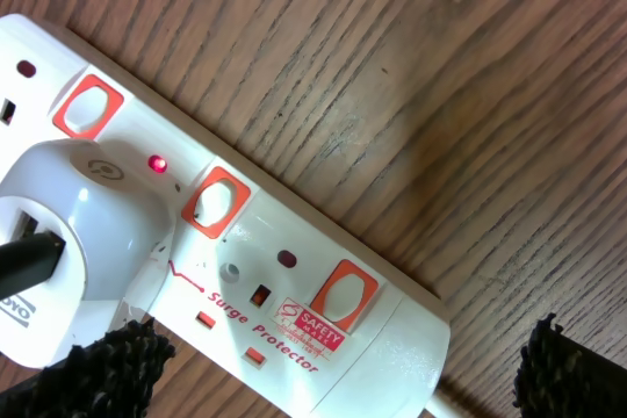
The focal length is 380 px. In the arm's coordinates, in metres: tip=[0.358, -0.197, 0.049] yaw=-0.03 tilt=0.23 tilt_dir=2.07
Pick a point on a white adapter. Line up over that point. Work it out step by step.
White adapter: pixel (67, 193)
Where the gripper would land: (357, 286)
Offset right in the image ≈ -0.072 m
Offset up in the image ≈ 0.037 m
Image right, in the arm's axes = (cos(yaw), sin(yaw)) = (cos(-0.03), sin(-0.03)) = (1.000, -0.030)
Image up, in the arm's axes = (-sin(yaw), cos(yaw)) = (0.030, 1.000)
Move = offset right × image right + offset up × image up = -0.072 × (1.000, -0.030) + 0.037 × (0.030, 1.000) = (-0.071, 0.039) m
Target = tip + move = (0.358, -0.197) + (-0.071, 0.039) = (0.287, -0.158) m
Distance to move = √((-0.071)² + 0.039²) = 0.081 m
Lined up before the move (within 0.02 m)? 0.081 ≥ 0.02, so no
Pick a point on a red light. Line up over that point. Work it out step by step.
Red light: pixel (158, 164)
Where the gripper would land: (357, 286)
Offset right in the image ≈ -0.068 m
Offset up in the image ≈ 0.041 m
Image right, in the arm's axes = (cos(yaw), sin(yaw)) = (cos(-0.03), sin(-0.03)) = (1.000, -0.030)
Image up, in the arm's axes = (-sin(yaw), cos(yaw)) = (0.030, 1.000)
Move = offset right × image right + offset up × image up = -0.068 × (1.000, -0.030) + 0.041 × (0.030, 1.000) = (-0.067, 0.043) m
Target = tip + move = (0.358, -0.197) + (-0.067, 0.043) = (0.291, -0.154) m
Distance to move = √((-0.067)² + 0.043²) = 0.080 m
Lined up before the move (within 0.02 m)? 0.080 ≥ 0.02, so no
